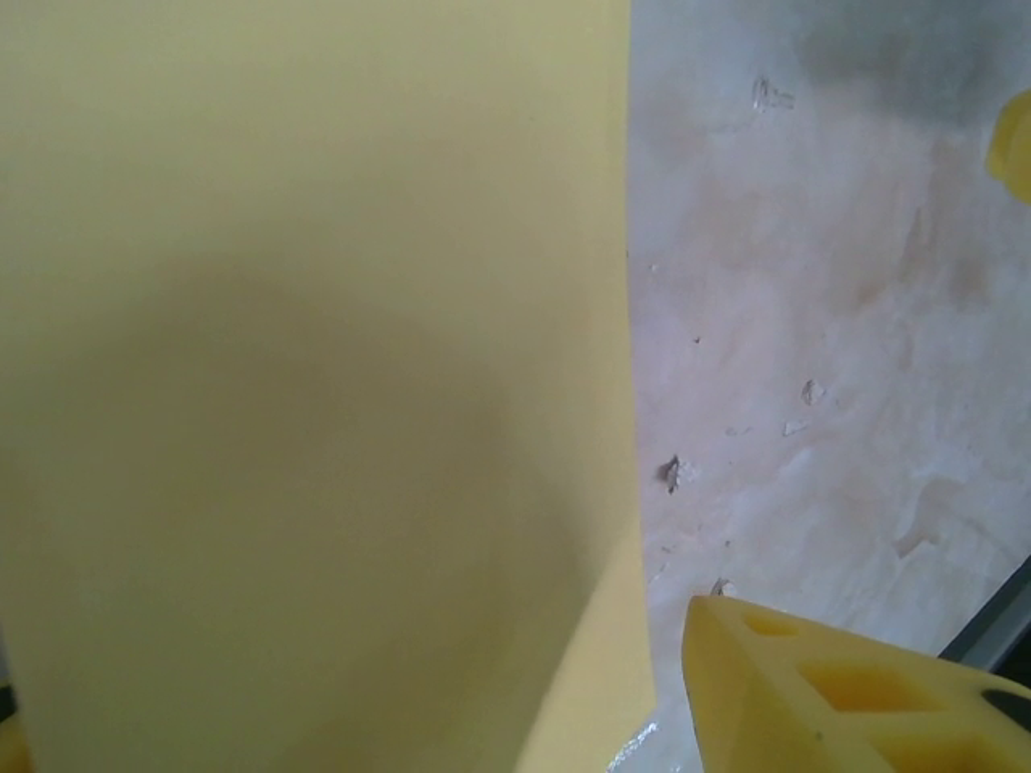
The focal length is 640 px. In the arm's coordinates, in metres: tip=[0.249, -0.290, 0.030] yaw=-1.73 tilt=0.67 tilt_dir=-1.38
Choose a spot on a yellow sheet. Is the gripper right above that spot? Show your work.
Yellow sheet: at (319, 490)
Going straight down, the gripper lands at: (456, 579)
Error right in the picture ≈ -0.022 m
Error up in the picture ≈ 0.021 m
Picture right, in the arm's axes = (cos(yaw), sin(yaw)) = (cos(-1.73), sin(-1.73)) = (-0.159, -0.987)
Picture up, in the arm's axes = (-sin(yaw), cos(yaw)) = (0.987, -0.159)
Move = error right × picture right + error up × picture up = -0.022 × (-0.159, -0.987) + 0.021 × (0.987, -0.159) = (0.024, 0.018) m
Target = tip + move = (0.249, -0.290) + (0.024, 0.018) = (0.273, -0.272) m
Length of the move = √(0.024² + 0.018²) = 0.030 m
Lined up (within 0.02 m)? 0.030 ≥ 0.02, so no
